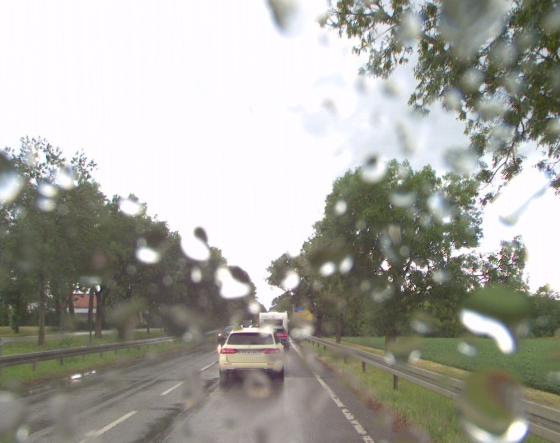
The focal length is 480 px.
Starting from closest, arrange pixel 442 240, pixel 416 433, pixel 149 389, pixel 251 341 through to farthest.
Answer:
pixel 416 433
pixel 149 389
pixel 251 341
pixel 442 240

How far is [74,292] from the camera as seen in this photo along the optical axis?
33.1m

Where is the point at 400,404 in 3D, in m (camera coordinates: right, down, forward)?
(2.00, 3.00, 7.71)

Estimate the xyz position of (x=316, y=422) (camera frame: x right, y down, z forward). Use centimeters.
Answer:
(56, 305, 708)

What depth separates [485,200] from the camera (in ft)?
32.7

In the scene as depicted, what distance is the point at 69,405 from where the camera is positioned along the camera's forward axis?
8.91 metres

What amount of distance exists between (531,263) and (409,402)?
17.5 m

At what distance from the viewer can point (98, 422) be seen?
7141 millimetres

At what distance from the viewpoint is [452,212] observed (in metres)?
23.8

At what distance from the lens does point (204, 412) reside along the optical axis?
798 centimetres

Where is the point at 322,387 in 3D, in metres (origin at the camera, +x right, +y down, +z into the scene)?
(1.01, 3.95, 11.26)

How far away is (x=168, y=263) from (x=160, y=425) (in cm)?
3796

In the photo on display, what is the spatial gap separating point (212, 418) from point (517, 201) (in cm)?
701

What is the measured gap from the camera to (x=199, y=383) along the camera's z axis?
486 inches

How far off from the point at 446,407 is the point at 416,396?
1251 millimetres

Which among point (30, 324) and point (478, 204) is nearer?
point (478, 204)

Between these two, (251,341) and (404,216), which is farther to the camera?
(404,216)

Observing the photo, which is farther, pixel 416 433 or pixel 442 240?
pixel 442 240

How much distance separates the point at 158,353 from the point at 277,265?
111 feet

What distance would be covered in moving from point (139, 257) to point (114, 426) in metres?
36.2

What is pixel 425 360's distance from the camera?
33711 mm

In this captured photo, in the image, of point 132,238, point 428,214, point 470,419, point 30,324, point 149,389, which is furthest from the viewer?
point 30,324

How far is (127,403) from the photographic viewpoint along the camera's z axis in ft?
29.2
